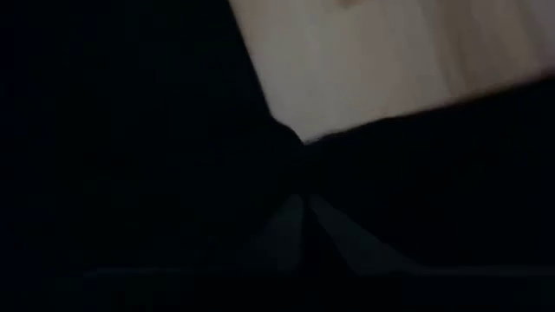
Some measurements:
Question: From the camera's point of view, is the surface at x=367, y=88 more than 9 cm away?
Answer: yes

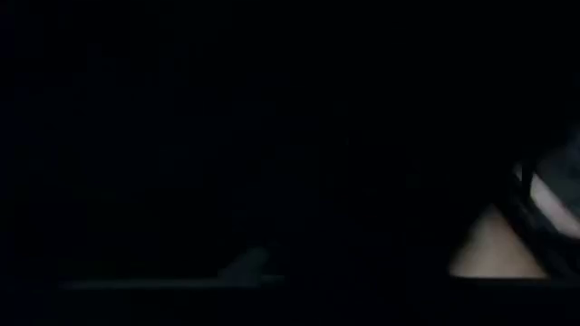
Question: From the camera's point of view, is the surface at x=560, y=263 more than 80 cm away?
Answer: no

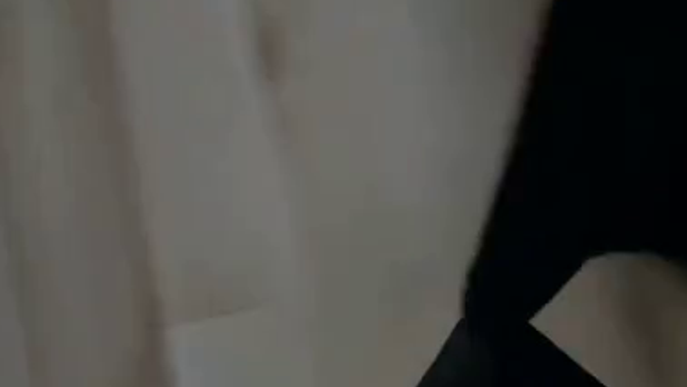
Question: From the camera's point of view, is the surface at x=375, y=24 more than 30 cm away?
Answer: no

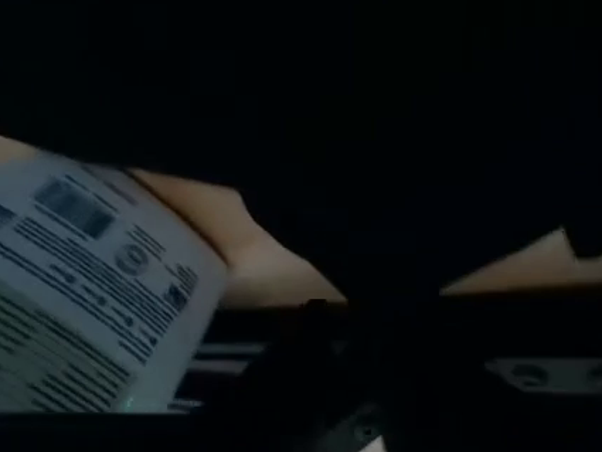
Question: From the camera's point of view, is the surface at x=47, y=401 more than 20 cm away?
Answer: no

